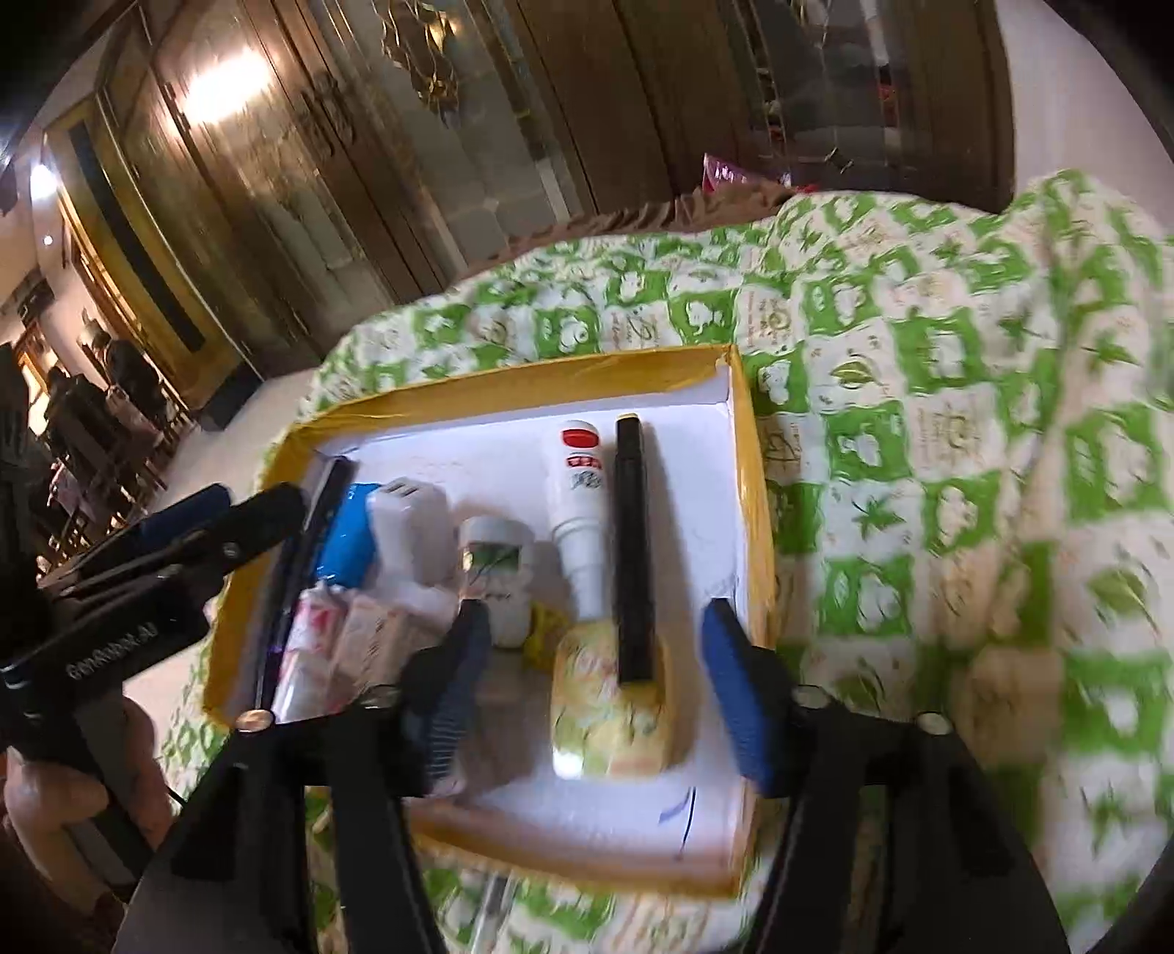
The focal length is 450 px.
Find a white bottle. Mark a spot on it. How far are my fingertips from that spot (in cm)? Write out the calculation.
Where the fingertips would meet: pixel (593, 621), depth ≈ 12.9 cm
White bottle: pixel (577, 485), depth ≈ 19.8 cm
Ahead = object depth − fingertip depth = 19.8 − 12.9 = 6.9 cm
Right of the fingertips ≈ -0.7 cm
Down from the fingertips ≈ -4.2 cm
Total distance = √(ahead² + right² + down²) = √(6.9² + (-0.7)² + (-4.2)²) = 8.1 cm
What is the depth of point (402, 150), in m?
0.876
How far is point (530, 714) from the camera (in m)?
0.178
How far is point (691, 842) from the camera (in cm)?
13.4
